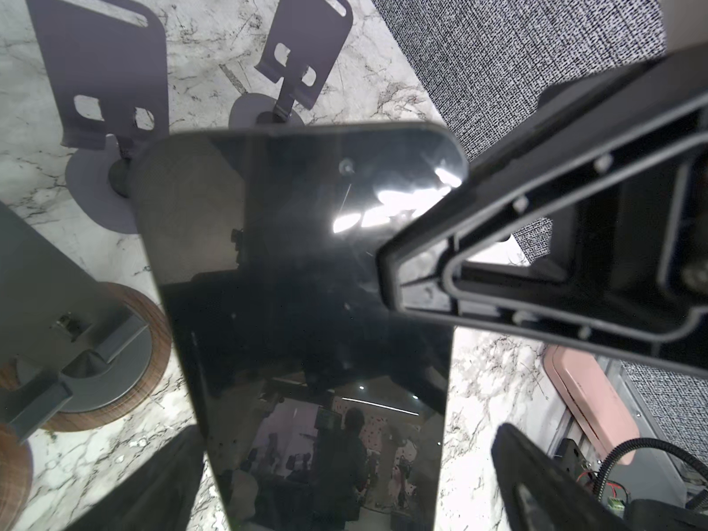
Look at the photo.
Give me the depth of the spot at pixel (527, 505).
It's 7.3 centimeters away.

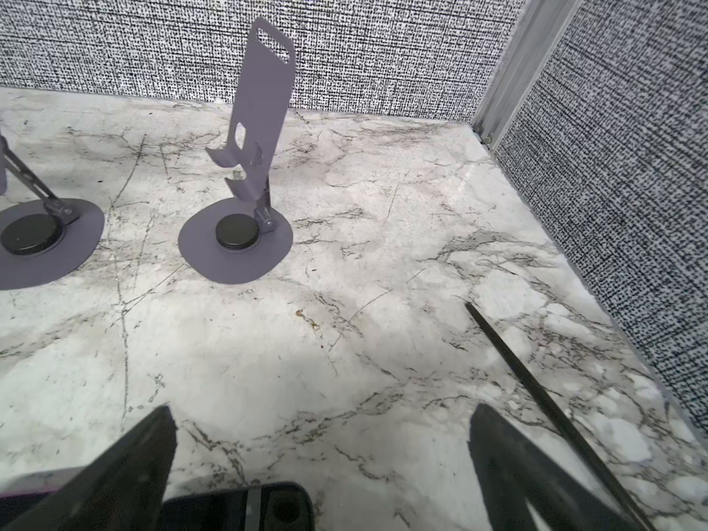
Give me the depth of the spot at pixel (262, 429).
It's 15.4 centimeters away.

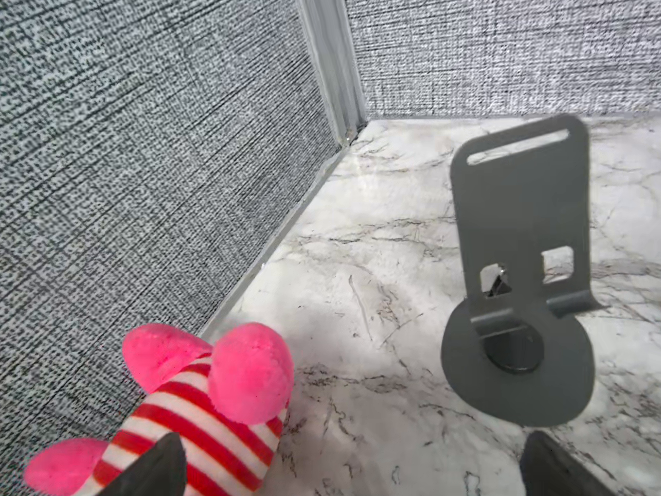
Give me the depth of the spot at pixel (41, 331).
It's 25.4 centimeters away.

